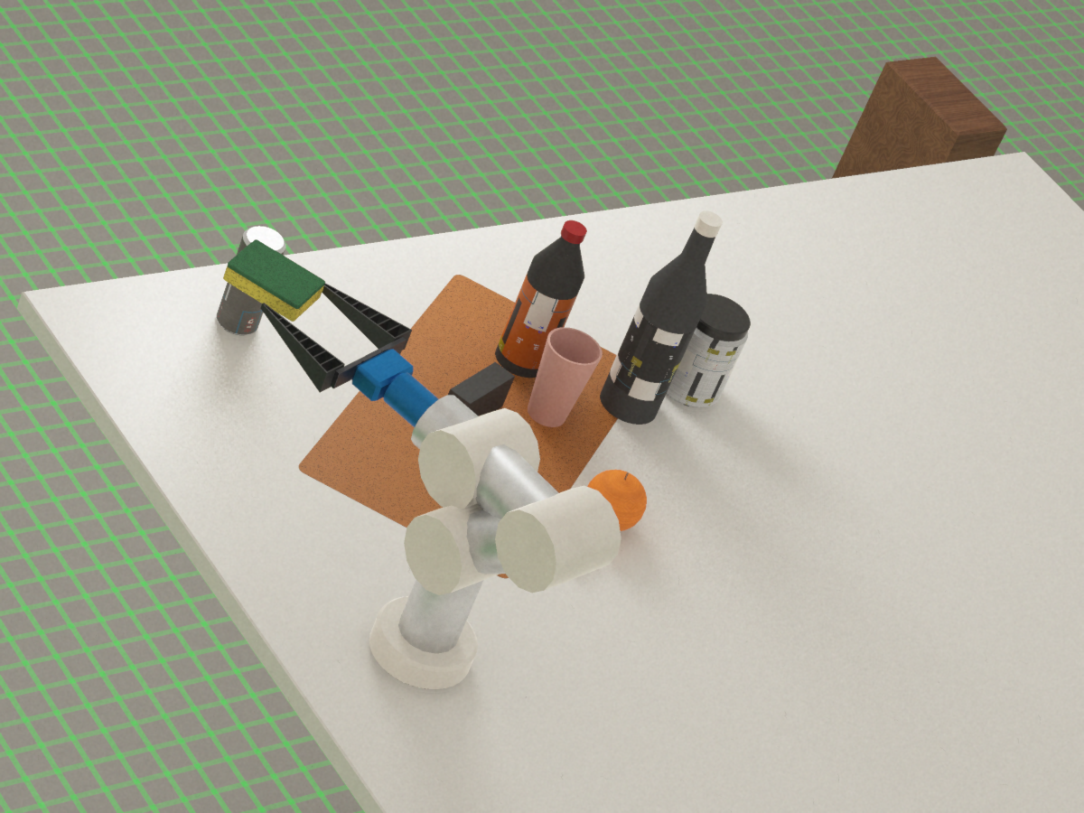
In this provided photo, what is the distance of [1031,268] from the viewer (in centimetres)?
457.3

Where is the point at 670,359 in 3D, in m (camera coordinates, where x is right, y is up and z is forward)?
(0.159, 0.058, 3.927)

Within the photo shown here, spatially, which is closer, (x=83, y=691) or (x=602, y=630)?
(x=602, y=630)

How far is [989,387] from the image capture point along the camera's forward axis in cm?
430.8

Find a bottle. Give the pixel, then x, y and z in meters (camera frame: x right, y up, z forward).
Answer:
(661,330), at (0.146, 0.093, 3.896)

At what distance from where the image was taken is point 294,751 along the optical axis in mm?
4451

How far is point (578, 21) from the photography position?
6209 mm

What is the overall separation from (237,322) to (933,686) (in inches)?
37.07

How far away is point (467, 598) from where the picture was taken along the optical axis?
3453 millimetres

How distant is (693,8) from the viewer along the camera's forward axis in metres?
6.39

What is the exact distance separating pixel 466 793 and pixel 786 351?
103.3 centimetres

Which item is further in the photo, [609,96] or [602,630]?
[609,96]

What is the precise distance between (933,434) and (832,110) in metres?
2.17

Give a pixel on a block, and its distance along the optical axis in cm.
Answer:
(484,389), 385.8 cm

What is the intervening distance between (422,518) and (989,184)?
1594 mm

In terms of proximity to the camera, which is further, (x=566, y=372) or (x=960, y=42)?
(x=960, y=42)

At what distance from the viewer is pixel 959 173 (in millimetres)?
4711

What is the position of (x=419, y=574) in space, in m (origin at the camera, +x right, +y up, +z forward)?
(-0.132, -0.180, 3.430)

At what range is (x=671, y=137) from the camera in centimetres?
599.4
